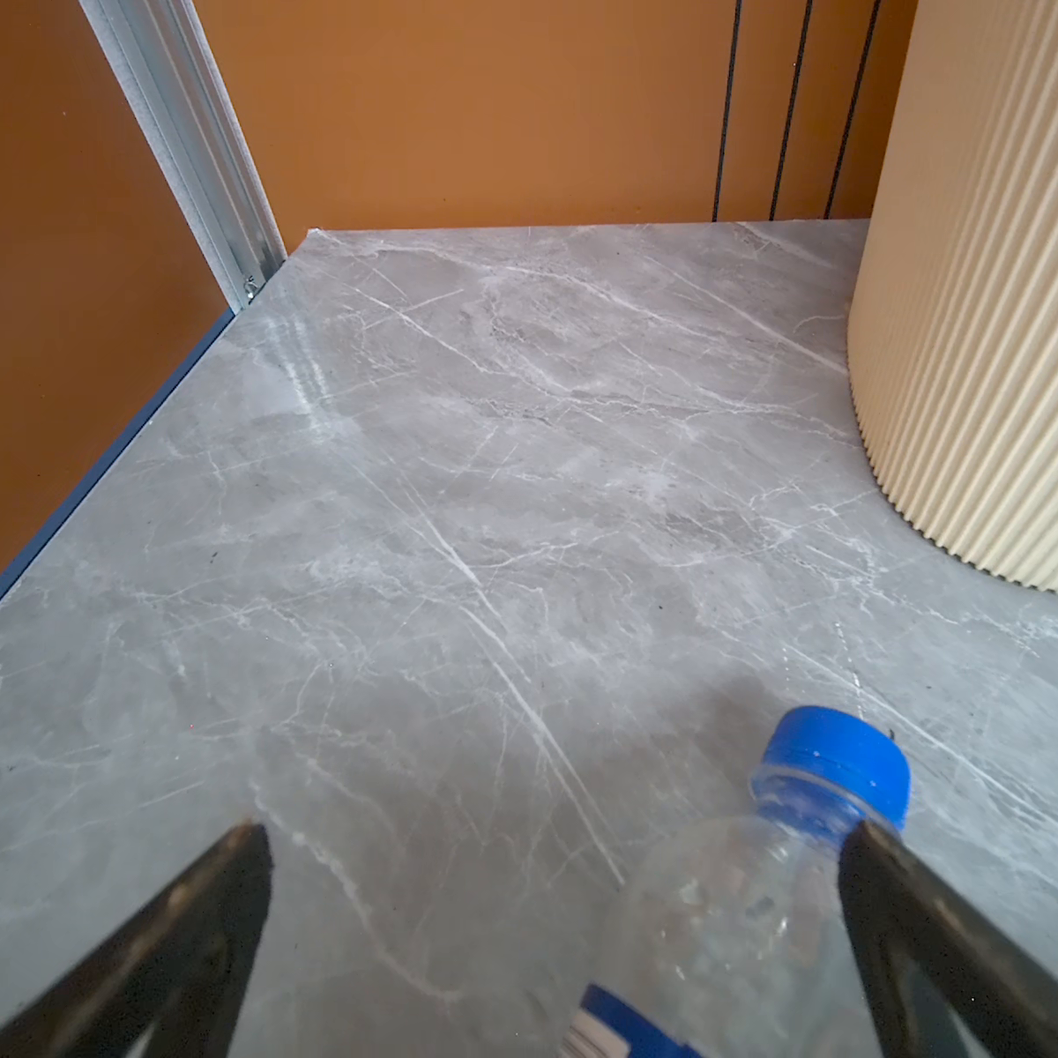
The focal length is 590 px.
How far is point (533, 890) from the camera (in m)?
0.15
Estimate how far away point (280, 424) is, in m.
0.29
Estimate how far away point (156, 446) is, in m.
0.29
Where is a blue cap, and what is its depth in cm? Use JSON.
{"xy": [826, 743], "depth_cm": 13.0}
